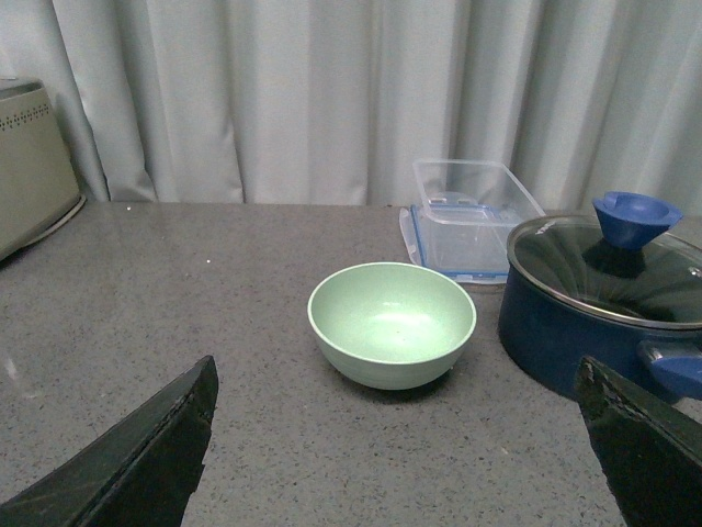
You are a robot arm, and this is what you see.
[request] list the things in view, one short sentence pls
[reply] I see a light green bowl, a dark blue pot with a glass lid, a clear plastic container, a beige object at the left edge, a pale curtain and two dark gripper fingers.
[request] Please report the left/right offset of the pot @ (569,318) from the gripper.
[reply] I'd say 15.2 centimeters to the right.
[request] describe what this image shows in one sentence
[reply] A pale green bowl sits on a speckled grey surface between two dark gripper fingers, with a dark blue lidded pot and a clear plastic container to the right and a light curtain behind.
